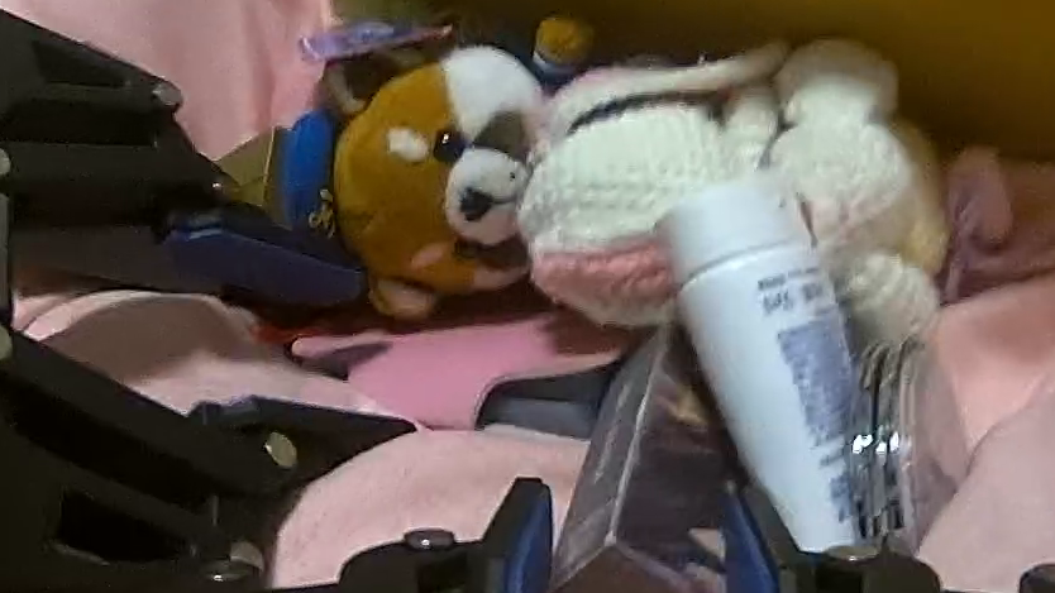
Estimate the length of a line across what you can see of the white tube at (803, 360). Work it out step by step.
Actual size ≈ 2.9 cm
Edge pixels: (714, 397), (852, 340)
Size in pixels = √((852 - 714)² + (397 - 340)²) = 149 px
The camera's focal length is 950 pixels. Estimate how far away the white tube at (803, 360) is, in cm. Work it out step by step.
Distance from the camera = focal length × actual size / size in pixels = 950 × 2.9 / 149 = 18.5 cm
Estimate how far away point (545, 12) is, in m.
0.285
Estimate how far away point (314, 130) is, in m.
0.244
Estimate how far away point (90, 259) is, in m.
0.177
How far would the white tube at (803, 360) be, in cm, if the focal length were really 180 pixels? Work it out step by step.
Distance from the camera = focal length × actual size / size in pixels = 180 × 2.9 / 149 = 3.5 cm
